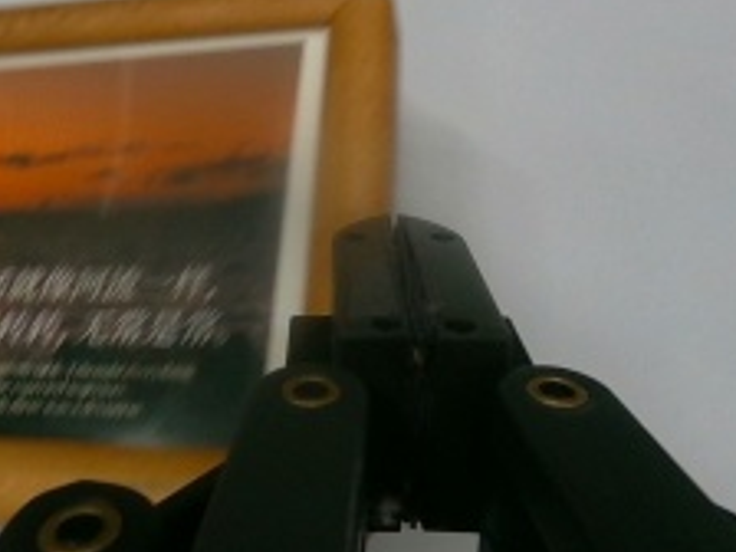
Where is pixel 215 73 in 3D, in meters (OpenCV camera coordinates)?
(-0.034, -0.045, 0.156)

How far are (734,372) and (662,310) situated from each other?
2.3 cm

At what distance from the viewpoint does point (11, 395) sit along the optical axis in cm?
12.7

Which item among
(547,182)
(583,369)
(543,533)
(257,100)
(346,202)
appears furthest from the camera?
(547,182)

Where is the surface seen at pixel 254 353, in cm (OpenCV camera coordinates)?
(-1.7, 1.1, 10.7)

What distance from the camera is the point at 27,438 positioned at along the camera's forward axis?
0.107 meters

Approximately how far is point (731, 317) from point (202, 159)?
14.9 cm

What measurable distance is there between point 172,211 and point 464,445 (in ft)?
0.251

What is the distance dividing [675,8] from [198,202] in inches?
7.80

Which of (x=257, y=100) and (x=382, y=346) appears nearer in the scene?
(x=382, y=346)

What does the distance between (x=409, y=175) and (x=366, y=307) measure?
0.422ft

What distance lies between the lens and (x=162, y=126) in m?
0.151

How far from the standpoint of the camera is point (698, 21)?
0.249 meters

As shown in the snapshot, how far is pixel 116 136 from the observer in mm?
151

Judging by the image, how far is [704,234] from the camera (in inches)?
8.33

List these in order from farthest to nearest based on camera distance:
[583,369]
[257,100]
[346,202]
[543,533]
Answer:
[583,369] > [257,100] > [346,202] > [543,533]

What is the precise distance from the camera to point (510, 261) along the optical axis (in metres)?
0.201

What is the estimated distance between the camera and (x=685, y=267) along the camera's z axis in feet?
0.677

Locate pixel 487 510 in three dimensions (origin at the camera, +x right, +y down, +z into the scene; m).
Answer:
(0.013, 0.026, 0.080)

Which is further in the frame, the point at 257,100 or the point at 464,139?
the point at 464,139

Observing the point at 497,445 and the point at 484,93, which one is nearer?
the point at 497,445

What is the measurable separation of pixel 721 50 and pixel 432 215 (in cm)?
12.3

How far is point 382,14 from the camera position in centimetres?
16.0
